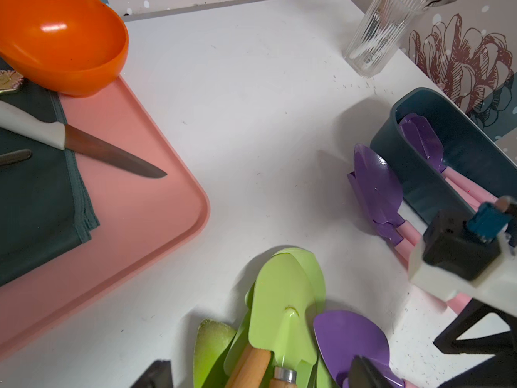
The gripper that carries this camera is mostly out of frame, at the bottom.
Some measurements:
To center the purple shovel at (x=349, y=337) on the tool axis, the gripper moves 8.2 cm right and 11.1 cm down.
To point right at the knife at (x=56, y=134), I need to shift 19.1 cm left and 4.7 cm up.
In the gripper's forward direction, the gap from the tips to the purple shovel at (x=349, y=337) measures 10.8 cm.
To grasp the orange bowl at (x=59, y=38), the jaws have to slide left.
